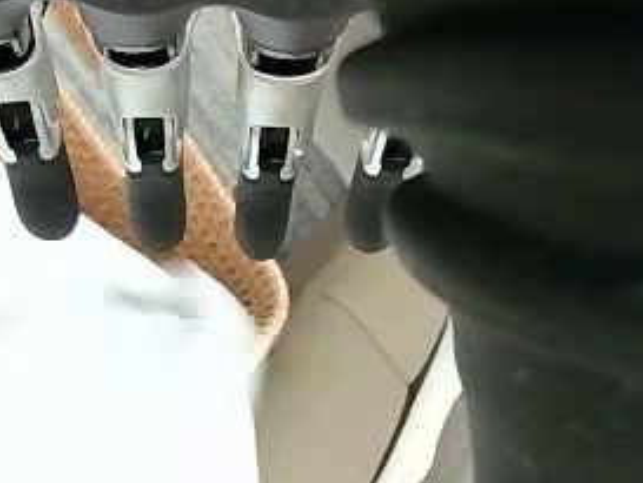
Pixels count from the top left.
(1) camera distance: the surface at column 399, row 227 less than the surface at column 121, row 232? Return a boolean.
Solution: True
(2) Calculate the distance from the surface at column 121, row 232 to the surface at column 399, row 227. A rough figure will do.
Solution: As the crow flies, the surface at column 121, row 232 to the surface at column 399, row 227 is 12 in.
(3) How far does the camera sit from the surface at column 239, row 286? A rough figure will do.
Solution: The camera is separated from the surface at column 239, row 286 by 14 in.
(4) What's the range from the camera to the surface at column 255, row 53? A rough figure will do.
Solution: From the lens, the surface at column 255, row 53 is about 6 in away.
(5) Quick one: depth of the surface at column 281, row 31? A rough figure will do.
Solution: Judging by eye, the surface at column 281, row 31 is 5 in from the camera.
